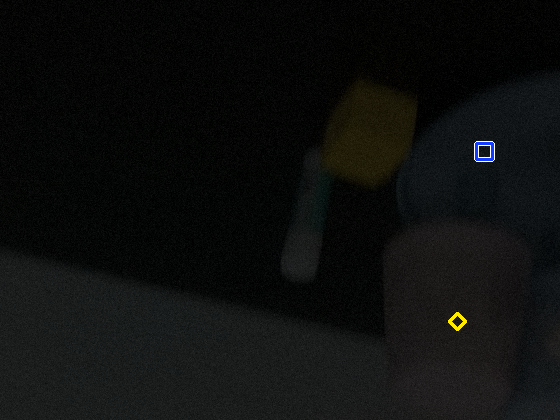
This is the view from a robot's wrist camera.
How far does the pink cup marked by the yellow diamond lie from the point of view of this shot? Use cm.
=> 36 cm
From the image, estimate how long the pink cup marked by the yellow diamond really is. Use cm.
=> 9 cm
